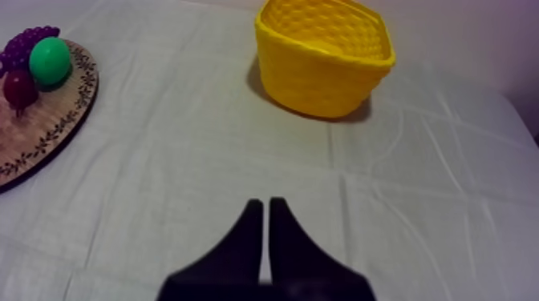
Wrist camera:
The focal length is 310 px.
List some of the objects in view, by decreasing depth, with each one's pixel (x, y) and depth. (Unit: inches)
1. yellow basket: [323, 58]; 12.7 in
2. green plastic egg: [50, 62]; 12.1 in
3. red toy fruit: [20, 90]; 11.3 in
4. round wooden board: [28, 142]; 10.7 in

